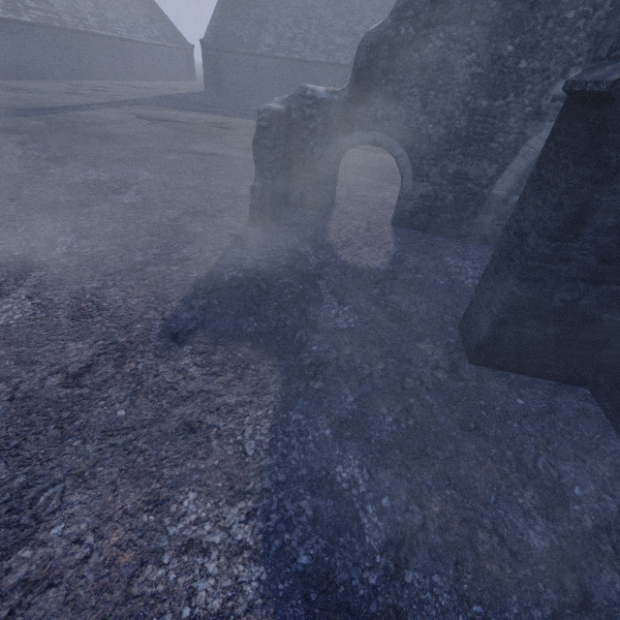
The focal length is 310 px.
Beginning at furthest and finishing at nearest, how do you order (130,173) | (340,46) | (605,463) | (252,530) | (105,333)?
(340,46)
(130,173)
(105,333)
(605,463)
(252,530)

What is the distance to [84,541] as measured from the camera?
5.58 feet

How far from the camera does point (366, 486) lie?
207cm

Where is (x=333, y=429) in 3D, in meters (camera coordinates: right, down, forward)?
(0.18, 0.92, 2.38)

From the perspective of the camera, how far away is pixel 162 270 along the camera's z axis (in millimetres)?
3893

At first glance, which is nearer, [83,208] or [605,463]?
[605,463]

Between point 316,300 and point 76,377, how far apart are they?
2.40 metres

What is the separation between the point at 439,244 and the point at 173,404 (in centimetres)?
484

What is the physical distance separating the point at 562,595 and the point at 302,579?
1.44 metres

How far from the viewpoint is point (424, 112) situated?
4.78m

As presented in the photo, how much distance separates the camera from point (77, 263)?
3.84 metres

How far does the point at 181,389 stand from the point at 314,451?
3.87 feet

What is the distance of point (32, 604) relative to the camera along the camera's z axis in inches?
58.7

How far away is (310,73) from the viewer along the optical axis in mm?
24000

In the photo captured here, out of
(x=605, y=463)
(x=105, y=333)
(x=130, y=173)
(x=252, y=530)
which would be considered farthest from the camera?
(x=130, y=173)

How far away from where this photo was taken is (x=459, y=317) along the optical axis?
373 centimetres

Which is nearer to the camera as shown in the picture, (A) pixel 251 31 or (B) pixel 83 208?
(B) pixel 83 208

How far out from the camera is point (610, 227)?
216 cm

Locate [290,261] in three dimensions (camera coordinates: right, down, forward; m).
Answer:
(-0.28, -0.70, 4.41)

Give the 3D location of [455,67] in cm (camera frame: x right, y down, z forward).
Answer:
(207, -344, 440)

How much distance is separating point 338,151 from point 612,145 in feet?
13.6

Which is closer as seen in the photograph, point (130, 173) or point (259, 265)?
point (259, 265)

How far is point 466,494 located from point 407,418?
62cm
